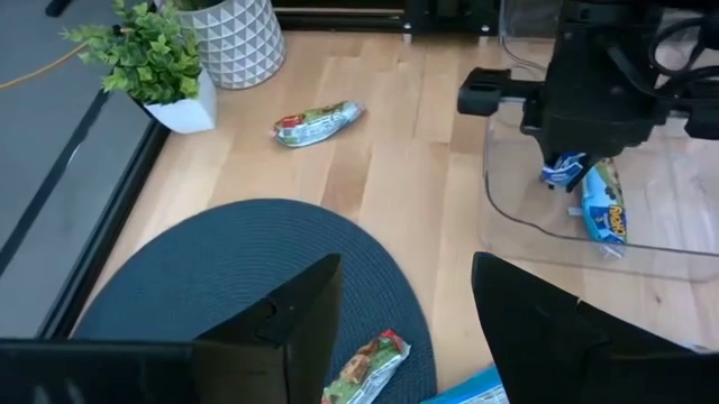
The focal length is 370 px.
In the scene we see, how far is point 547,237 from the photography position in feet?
1.24

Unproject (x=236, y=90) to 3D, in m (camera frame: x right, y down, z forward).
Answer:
(-0.184, -0.169, 0.529)

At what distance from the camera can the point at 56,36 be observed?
2162mm

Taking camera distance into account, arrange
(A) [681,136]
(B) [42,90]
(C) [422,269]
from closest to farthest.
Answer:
(C) [422,269], (A) [681,136], (B) [42,90]

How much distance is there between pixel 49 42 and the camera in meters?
2.14

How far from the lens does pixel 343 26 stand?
1.818 feet

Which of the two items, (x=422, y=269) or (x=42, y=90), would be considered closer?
(x=422, y=269)

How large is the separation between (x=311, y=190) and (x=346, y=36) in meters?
0.27

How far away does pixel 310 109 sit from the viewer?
471 mm

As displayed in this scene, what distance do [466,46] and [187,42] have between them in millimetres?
366

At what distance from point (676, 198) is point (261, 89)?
52.6 cm

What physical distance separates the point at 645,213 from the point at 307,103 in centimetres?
42.1

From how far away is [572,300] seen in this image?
7.2cm

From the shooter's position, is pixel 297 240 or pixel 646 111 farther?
pixel 297 240

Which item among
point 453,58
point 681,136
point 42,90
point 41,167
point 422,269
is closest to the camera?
point 422,269

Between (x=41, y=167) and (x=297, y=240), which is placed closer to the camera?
(x=297, y=240)

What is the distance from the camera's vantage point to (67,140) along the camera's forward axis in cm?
176.5

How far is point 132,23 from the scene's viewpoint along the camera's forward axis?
37.7 centimetres

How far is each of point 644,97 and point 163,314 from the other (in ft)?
1.50

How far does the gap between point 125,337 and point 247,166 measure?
23.1 centimetres

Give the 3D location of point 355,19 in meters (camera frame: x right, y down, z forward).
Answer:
(-0.011, -0.283, 0.549)

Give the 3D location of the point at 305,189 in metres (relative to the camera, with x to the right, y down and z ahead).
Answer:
(-0.069, -0.020, 0.440)

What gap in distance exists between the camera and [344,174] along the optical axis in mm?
443
